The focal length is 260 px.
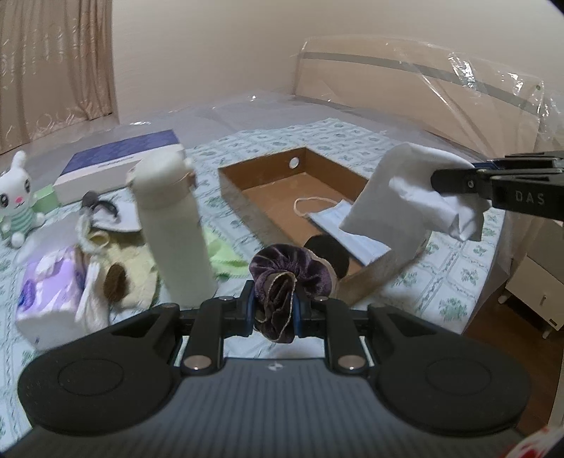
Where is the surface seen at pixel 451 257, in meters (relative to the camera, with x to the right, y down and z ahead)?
(0.300, 0.058, 0.371)

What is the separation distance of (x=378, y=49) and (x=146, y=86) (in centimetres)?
128.1

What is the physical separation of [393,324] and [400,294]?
0.275 metres

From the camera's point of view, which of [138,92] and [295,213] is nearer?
[295,213]

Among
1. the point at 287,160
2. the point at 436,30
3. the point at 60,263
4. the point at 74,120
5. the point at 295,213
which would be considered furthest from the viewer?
the point at 74,120

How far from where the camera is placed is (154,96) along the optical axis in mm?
1199

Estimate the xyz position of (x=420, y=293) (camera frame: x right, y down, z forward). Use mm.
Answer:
(199, 96, 311)

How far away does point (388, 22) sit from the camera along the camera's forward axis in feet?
3.466

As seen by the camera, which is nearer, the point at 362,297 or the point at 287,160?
the point at 362,297

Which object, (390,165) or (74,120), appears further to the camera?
(74,120)

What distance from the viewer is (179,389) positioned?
4.9cm

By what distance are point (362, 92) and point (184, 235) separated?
1.448 m

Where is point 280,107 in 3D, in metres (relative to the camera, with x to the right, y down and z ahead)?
(0.029, -0.617, 1.305)

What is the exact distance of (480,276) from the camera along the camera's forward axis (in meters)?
0.331

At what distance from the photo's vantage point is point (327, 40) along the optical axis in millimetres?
1384

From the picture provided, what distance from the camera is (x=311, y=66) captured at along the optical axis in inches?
61.38

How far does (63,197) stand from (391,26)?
5.455ft

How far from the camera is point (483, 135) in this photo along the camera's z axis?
0.863 meters

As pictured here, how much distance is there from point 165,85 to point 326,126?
2.953 ft

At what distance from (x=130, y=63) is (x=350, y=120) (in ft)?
3.807

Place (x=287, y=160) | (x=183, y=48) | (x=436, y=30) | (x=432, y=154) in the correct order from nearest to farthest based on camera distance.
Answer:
(x=432, y=154)
(x=287, y=160)
(x=436, y=30)
(x=183, y=48)

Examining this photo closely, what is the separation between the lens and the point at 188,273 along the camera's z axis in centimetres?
27.8

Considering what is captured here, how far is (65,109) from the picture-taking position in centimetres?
137.8
